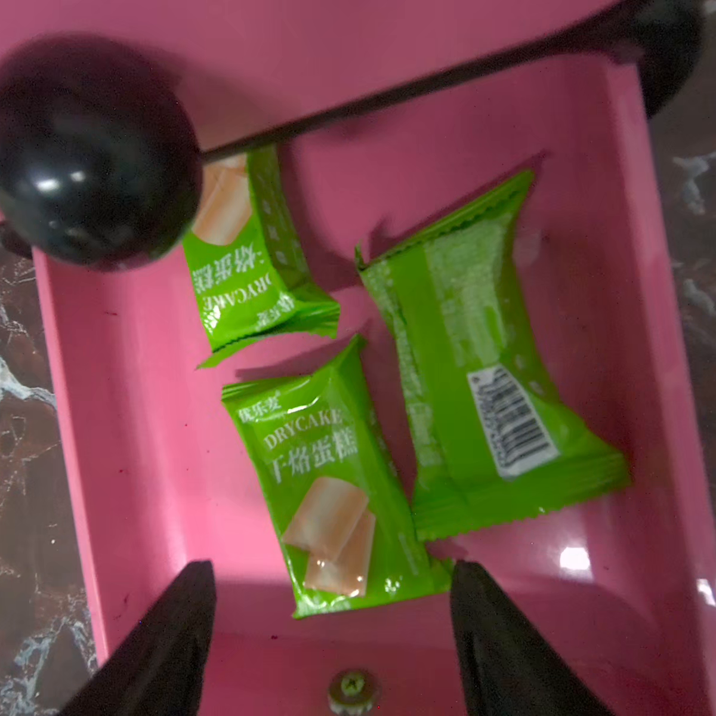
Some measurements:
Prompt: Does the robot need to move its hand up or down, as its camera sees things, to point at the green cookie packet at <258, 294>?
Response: Up

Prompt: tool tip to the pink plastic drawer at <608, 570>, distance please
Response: About 7.6 centimetres

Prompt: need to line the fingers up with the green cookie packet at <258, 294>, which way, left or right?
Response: Left

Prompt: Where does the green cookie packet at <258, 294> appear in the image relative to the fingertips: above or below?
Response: Above

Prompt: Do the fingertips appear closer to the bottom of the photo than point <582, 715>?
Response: No

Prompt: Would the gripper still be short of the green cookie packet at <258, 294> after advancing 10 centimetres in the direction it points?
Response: No

